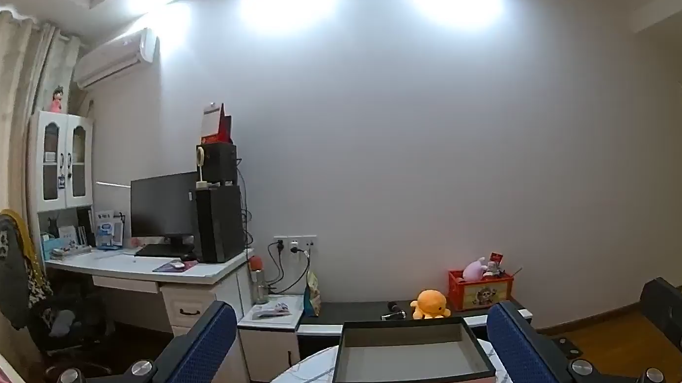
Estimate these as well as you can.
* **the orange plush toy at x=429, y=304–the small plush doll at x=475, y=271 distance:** 12.5 inches
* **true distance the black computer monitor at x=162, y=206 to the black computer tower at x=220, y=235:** 20.3 inches
